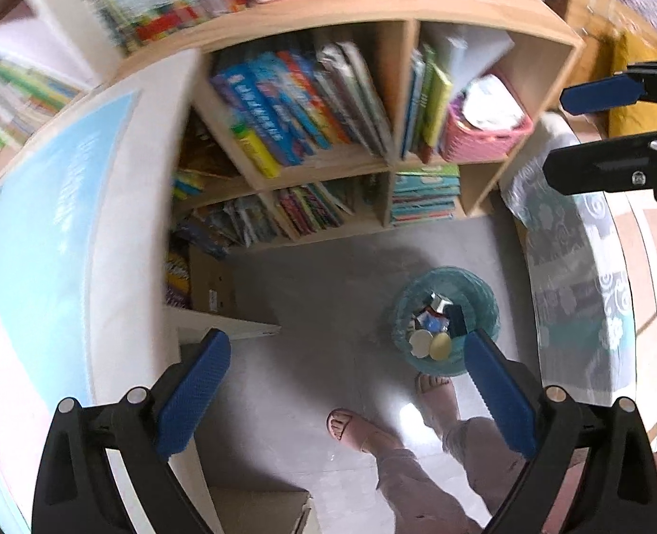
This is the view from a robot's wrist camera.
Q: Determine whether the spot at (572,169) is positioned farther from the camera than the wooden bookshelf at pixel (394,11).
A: no
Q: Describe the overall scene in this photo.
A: The photo looks down into a room with a grey floor, where a person in sandals stands near a round container of assorted items. Shelves filled with books run along the top, with a pale table-like surface on the left and patterned fabric on the right. Black gripper parts with blue pads reach in from the edges.
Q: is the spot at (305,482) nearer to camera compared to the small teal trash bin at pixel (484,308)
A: no
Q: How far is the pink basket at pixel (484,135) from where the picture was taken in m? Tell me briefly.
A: The depth is 0.451 m.
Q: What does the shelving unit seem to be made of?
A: It seems to be made of light-coloured wood.
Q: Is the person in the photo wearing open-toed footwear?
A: Yes, the person is wearing open-toed sandals.
